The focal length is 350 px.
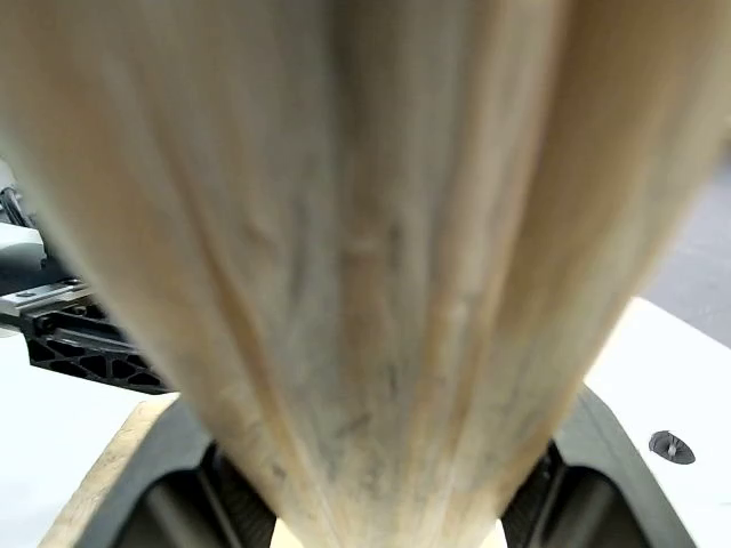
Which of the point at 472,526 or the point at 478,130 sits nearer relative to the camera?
the point at 478,130

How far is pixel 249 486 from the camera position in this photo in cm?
6.1

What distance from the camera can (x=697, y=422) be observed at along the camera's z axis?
231mm

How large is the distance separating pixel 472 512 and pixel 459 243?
0.052 m

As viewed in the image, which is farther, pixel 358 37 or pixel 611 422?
pixel 611 422

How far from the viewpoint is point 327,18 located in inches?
1.54

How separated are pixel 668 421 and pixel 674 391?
3.3 centimetres

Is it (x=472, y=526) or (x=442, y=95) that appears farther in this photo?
(x=472, y=526)

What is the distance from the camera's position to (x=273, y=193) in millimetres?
46

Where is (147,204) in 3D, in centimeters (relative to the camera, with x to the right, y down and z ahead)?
(-3.2, -1.2, 4.8)

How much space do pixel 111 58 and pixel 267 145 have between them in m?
0.020

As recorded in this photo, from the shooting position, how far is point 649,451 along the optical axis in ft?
0.715

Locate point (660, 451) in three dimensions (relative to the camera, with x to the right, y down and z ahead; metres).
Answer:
(0.179, 0.101, 0.217)

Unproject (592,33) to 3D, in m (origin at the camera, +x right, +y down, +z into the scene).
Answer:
(0.025, -0.030, 0.040)

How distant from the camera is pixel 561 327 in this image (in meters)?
0.053

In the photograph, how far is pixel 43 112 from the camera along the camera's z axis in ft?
0.147

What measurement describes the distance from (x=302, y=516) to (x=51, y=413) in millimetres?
322

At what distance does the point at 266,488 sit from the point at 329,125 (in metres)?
0.062

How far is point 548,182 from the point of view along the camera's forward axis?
0.150 feet

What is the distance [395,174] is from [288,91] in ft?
0.053

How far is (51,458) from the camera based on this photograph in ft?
0.781
